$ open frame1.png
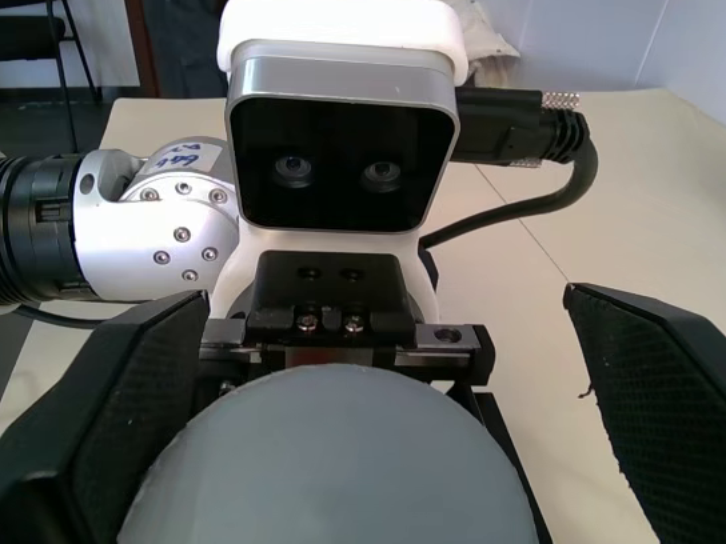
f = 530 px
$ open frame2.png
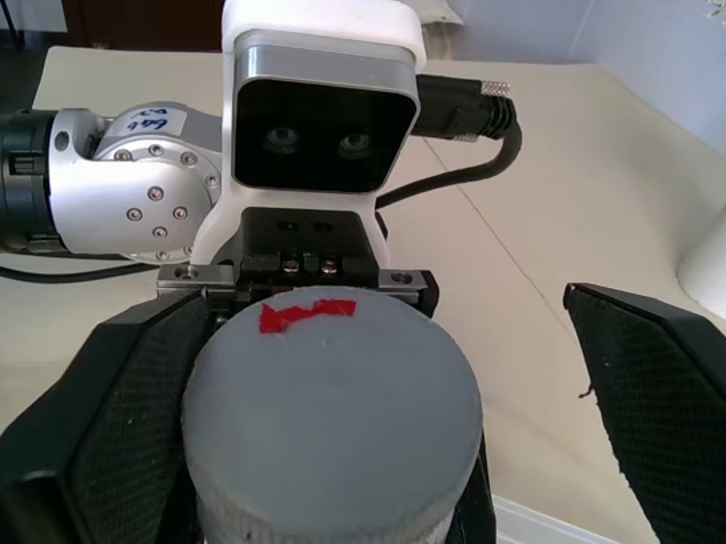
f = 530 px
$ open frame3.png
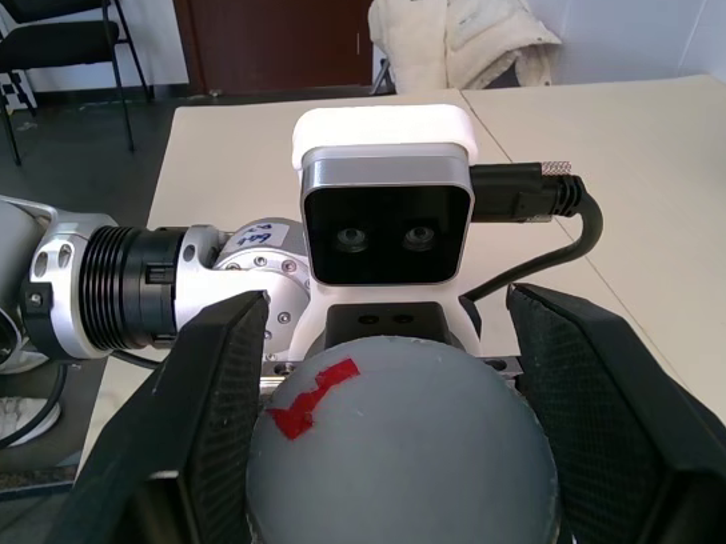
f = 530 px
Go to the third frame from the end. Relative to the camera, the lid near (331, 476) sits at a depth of 6.9 centimetres.
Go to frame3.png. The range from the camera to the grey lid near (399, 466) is 7.6 centimetres.
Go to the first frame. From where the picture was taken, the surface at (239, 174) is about 10.9 centimetres away.
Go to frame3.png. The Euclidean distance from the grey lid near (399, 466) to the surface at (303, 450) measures 1.4 centimetres.
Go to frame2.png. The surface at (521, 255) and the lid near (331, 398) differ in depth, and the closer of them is the lid near (331, 398).
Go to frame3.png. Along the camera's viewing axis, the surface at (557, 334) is 8.5 centimetres out.
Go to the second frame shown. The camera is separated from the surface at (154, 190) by 18.3 centimetres.
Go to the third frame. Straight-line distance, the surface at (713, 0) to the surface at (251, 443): 94.1 centimetres.
